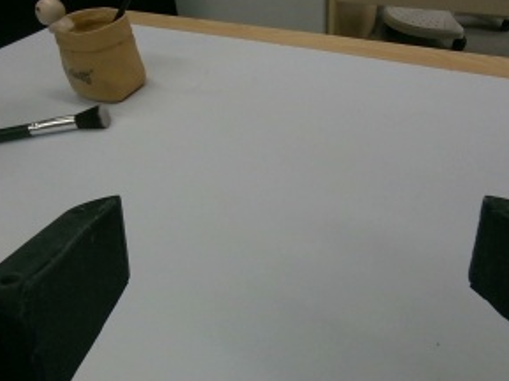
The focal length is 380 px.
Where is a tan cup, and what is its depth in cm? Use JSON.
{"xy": [101, 62], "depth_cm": 37.9}
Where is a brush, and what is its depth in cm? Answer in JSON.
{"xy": [94, 119], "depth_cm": 36.6}
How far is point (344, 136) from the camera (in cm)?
32.8
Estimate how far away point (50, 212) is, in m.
0.291
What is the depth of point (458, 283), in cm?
21.7
